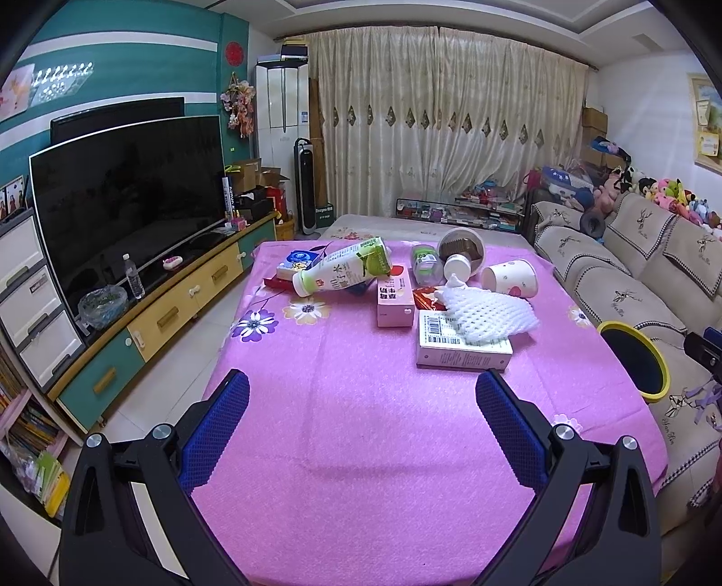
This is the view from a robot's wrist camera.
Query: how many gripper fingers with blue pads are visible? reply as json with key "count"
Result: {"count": 2}
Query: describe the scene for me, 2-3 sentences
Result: A living room with a table in the middle under a pink-purple floral cloth, with cartons, tubs, wrappers and white foam netting piled toward its far end. A big TV and a low cabinet with yellow and green drawers are on the left, and a beige sofa with plush toys along its back is on the right. Pale curtains cover the far side, and two black gripper fingers with blue pads are in the foreground.
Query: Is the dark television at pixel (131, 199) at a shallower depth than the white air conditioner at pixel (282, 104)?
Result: yes
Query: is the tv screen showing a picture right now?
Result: No, the screen is dark.
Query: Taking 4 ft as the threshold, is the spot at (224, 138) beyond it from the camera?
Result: yes
